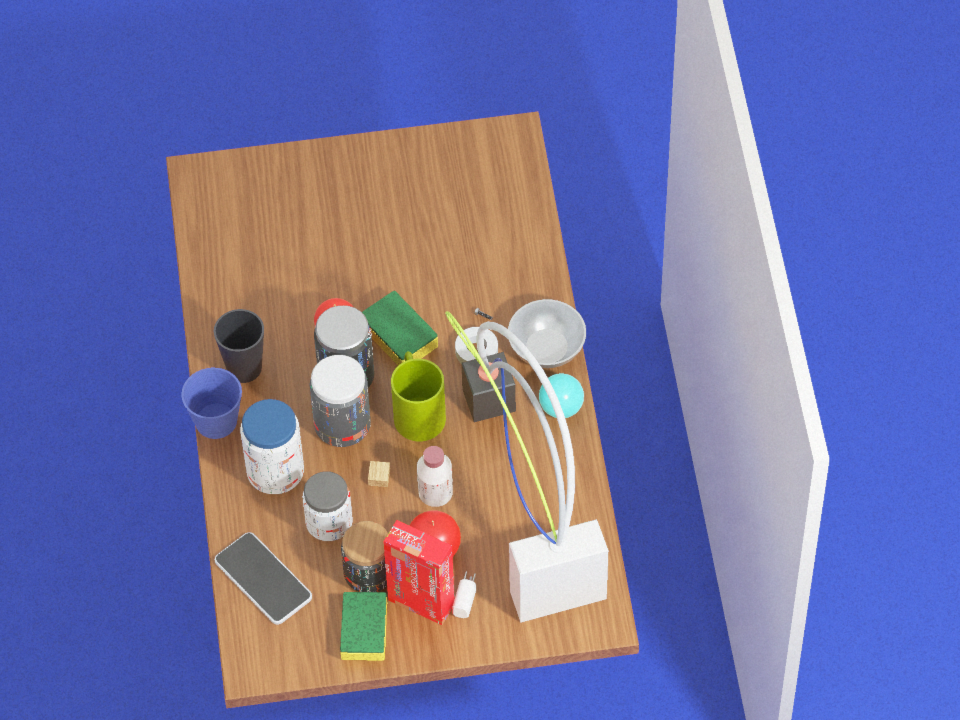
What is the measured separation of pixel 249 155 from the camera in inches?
199.40

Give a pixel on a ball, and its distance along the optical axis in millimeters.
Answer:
[565, 394], 4742 millimeters

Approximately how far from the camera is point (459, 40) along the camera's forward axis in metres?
5.969

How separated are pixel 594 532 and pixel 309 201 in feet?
2.681

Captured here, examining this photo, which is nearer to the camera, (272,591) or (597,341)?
(272,591)

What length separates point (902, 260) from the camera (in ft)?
18.655

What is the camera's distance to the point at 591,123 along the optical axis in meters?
5.860

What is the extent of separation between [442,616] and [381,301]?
1.782 feet

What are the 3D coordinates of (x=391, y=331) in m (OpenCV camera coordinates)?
(-0.133, -0.043, 4.841)

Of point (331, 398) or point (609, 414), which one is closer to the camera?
point (331, 398)

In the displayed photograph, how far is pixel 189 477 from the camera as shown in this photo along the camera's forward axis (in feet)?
17.942

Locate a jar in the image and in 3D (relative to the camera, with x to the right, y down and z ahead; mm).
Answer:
(272,446), at (-298, 124, 4617)

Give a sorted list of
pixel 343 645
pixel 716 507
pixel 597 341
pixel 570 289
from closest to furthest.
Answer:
pixel 343 645 → pixel 570 289 → pixel 716 507 → pixel 597 341

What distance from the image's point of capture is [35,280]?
5.693 meters

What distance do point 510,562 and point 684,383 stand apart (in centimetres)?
97.9

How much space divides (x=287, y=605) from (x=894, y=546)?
48.38 inches

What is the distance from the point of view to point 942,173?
227.84 inches

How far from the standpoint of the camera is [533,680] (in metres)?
5.250

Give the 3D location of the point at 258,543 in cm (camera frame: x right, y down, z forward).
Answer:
(-32.2, 26.7, 467.6)
